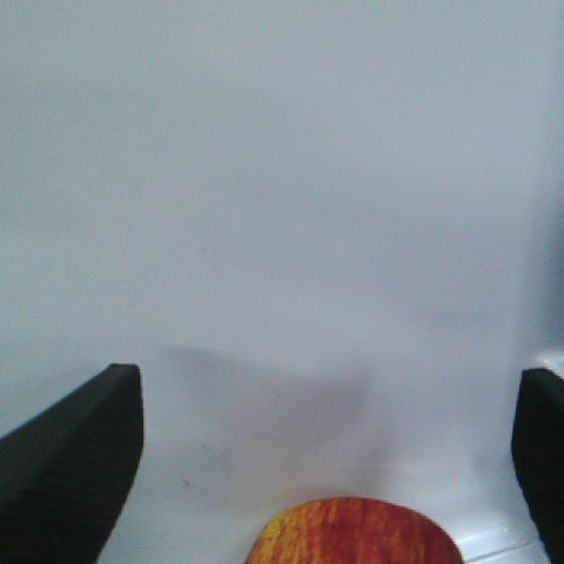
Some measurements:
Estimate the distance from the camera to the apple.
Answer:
177 millimeters
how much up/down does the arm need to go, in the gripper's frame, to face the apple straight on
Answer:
68 millimeters down
